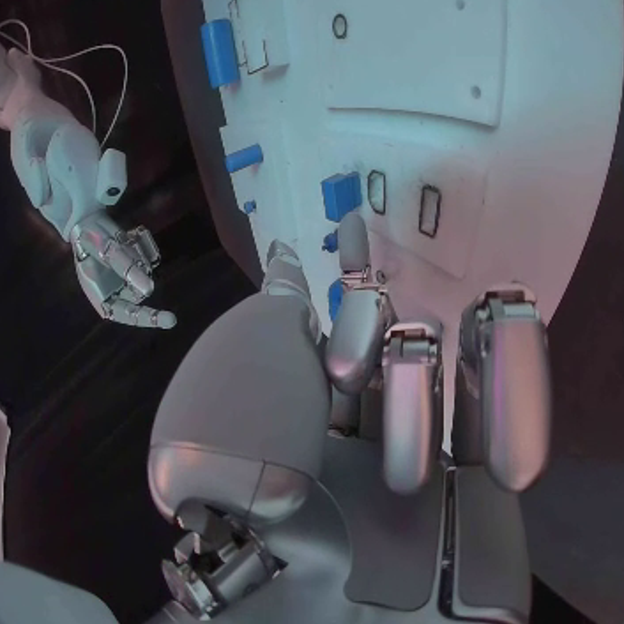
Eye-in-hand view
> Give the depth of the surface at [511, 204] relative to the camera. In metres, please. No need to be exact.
It's roughly 0.08 m from the lens.
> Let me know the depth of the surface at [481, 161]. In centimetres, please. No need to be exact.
About 9 cm from the camera.
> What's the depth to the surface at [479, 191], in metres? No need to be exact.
I'd estimate 0.09 m.
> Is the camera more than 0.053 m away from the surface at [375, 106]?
yep
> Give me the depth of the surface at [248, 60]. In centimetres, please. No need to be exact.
15 cm or so.
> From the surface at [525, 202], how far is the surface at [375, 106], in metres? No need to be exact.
Looks like 0.09 m.
